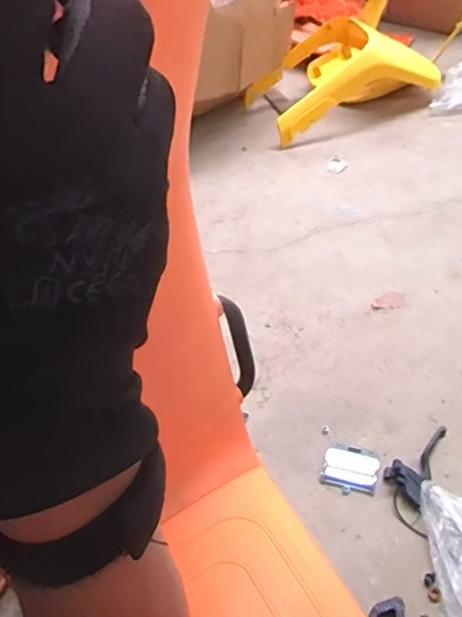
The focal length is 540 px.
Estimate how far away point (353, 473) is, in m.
0.859
